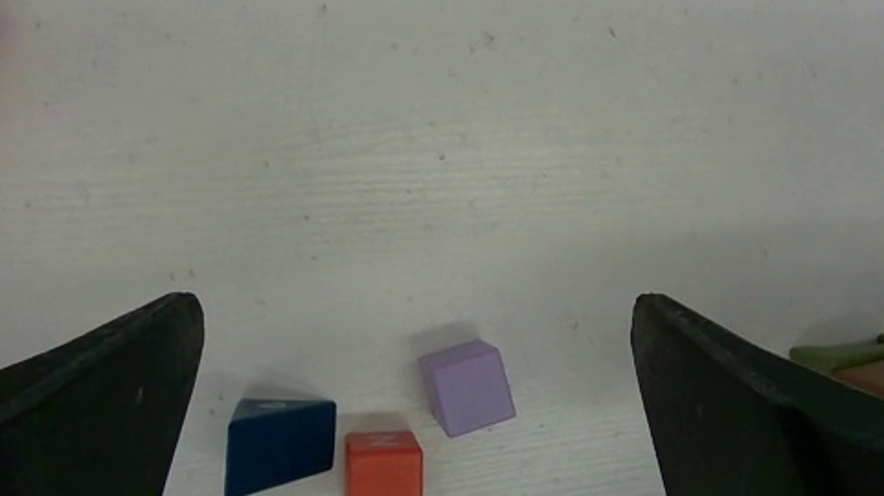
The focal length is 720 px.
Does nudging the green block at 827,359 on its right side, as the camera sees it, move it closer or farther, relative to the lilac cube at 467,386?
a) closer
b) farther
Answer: a
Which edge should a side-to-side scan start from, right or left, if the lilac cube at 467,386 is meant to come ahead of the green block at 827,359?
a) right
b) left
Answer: b
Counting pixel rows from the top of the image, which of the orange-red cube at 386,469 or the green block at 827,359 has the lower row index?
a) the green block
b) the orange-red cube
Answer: a
